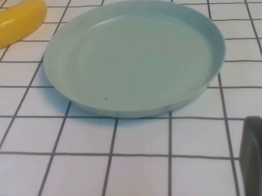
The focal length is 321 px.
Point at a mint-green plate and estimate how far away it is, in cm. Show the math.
Location: (133, 56)
Endpoints: (43, 58), (224, 58)
Apparent size = 224 - 43 = 181 px
Physical size ~ 19.5 cm
Distance from the camera = focal length * physical size / apparent size = 321 * 19.5 / 181 = 34.6 cm
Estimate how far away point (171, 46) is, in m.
0.382
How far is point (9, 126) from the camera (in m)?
0.314
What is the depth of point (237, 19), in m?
0.425
